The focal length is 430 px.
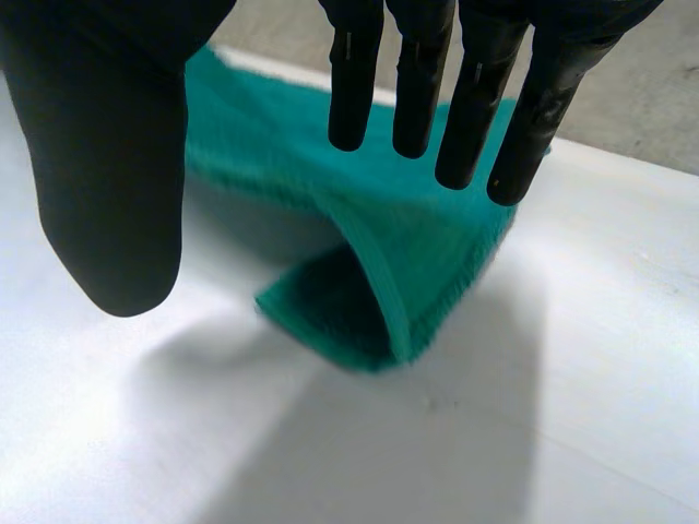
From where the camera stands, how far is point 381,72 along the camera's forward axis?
0.642 metres

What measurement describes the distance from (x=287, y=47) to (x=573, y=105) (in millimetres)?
437

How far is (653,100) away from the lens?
0.516 m

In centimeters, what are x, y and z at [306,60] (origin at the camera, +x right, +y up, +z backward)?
(-6.3, 31.7, -68.7)

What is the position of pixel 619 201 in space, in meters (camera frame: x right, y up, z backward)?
(0.225, 0.047, -0.351)

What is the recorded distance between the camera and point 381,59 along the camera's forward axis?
2.080ft

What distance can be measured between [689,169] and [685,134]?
0.044 m

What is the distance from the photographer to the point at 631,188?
0.393 m

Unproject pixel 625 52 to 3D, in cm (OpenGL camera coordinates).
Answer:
(33.5, 24.6, -51.0)

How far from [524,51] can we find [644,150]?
197mm

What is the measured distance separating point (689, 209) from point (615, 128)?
0.741ft

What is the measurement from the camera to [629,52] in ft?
1.665

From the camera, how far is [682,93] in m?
0.502

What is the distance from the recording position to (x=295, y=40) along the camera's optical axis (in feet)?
2.234

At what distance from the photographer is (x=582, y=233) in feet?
0.894

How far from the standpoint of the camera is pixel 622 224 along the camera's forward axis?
29.9cm
